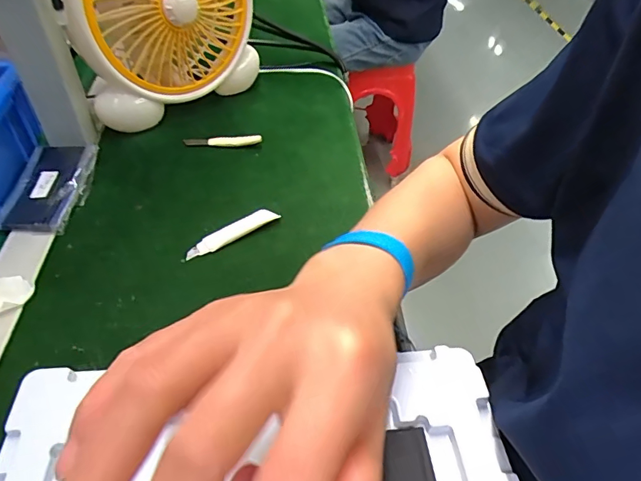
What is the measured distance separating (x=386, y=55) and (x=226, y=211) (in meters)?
1.06

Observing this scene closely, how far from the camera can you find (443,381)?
280 mm

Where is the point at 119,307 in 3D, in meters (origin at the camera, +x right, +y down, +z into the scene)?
(-0.160, 0.053, 0.360)

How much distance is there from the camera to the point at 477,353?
45.0 centimetres

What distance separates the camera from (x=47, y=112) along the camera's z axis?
452 millimetres

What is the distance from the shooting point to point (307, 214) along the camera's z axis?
44.3 cm

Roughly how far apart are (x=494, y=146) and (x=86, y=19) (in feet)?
1.25

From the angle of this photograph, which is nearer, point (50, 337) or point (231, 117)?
point (50, 337)

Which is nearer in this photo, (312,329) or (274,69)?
(312,329)

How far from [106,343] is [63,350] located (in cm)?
2.9

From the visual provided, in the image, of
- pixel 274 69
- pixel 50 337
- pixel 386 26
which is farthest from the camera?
pixel 386 26

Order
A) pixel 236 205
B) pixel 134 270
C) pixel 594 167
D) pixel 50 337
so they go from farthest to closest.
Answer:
pixel 236 205
pixel 134 270
pixel 50 337
pixel 594 167

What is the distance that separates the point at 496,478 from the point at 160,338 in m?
0.20

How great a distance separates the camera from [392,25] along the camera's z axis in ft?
4.05

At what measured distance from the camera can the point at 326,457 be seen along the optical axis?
131mm

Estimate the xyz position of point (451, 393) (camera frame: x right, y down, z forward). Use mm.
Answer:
(79, 93, 276)

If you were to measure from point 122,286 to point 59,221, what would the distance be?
98 millimetres

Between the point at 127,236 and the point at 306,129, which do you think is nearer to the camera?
the point at 127,236

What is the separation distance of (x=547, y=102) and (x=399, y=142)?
52.52 inches

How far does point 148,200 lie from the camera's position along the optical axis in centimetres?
44.5

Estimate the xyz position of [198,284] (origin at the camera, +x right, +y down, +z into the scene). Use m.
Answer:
(-0.103, 0.037, 0.382)

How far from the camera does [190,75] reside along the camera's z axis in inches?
23.42

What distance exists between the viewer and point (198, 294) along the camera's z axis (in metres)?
0.38
